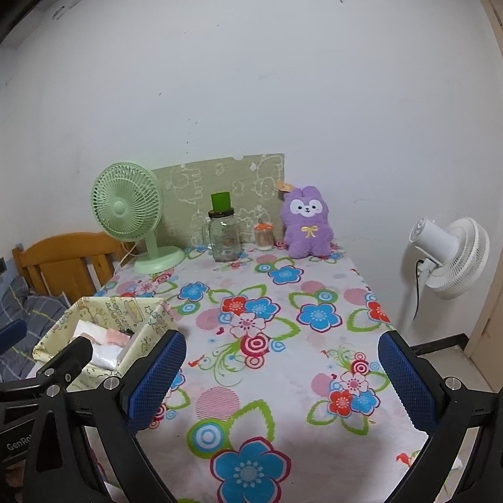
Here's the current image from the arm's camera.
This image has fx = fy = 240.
width of the purple plush toy (cm): 12.0
more distant of the purple plush toy / the green desk fan: purple plush toy
3D dist the purple plush toy seen at (303, 210) to the green desk fan seen at (127, 198) (cm): 47.0
